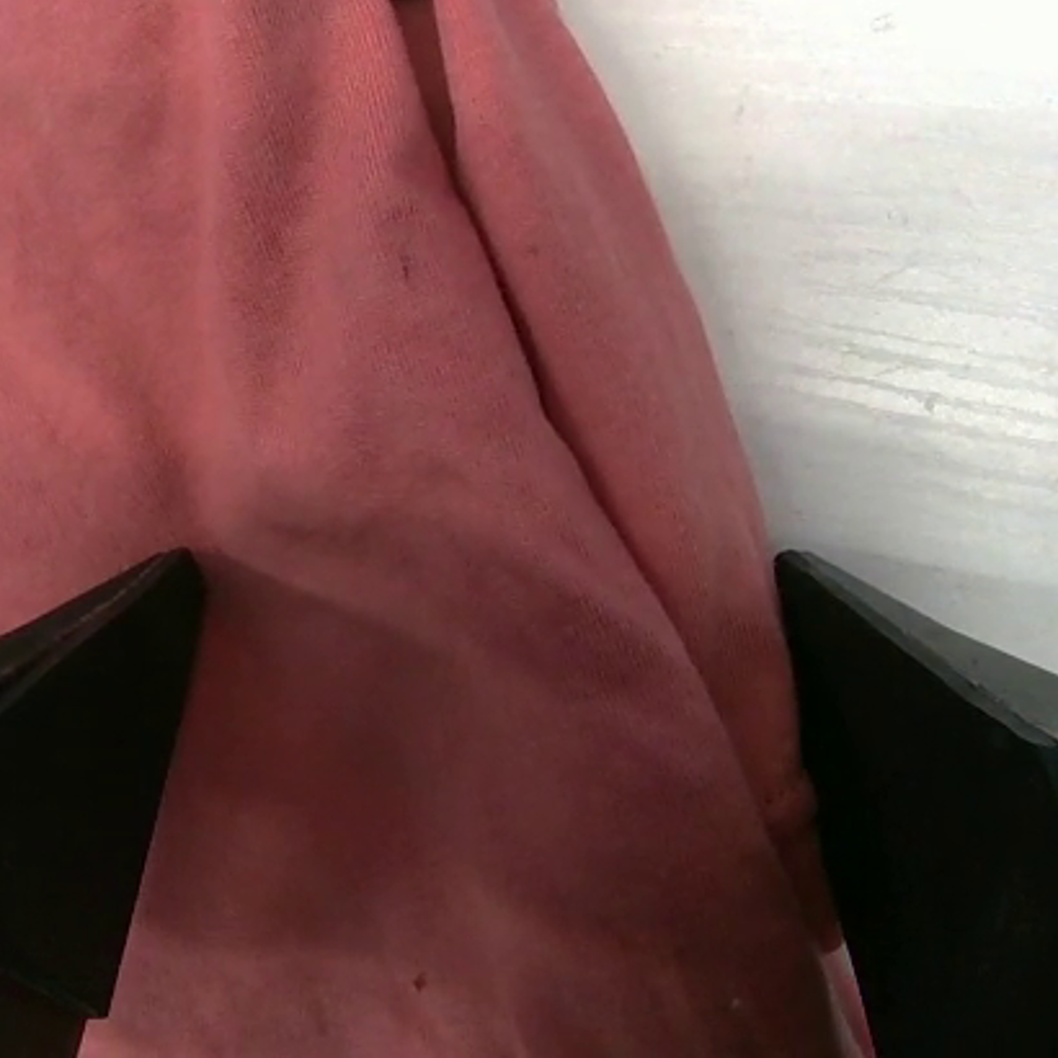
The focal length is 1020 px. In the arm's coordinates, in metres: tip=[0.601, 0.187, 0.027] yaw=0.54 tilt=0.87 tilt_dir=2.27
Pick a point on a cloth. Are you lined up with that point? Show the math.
Cloth: at (202, 212)
Where the gripper would land if it went straight down: (480, 576)
Gap right in the picture ≈ -0.032 m
Gap up in the picture ≈ 0.050 m
Picture right, in the arm's axes = (cos(yaw), sin(yaw)) = (cos(0.54), sin(0.54)) = (0.858, 0.514)
Picture up, in the arm's axes = (-sin(yaw), cos(yaw)) = (-0.514, 0.858)
Move = gap right × picture right + gap up × picture up = -0.032 × (0.858, 0.514) + 0.050 × (-0.514, 0.858) = (-0.053, 0.026) m
New position = tip + move = (0.601, 0.187) + (-0.053, 0.026) = (0.548, 0.213) m
Length of the move = √((-0.053)² + 0.026²) = 0.059 m
Lined up (within 0.02 m)? 0.059 ≥ 0.02, so no
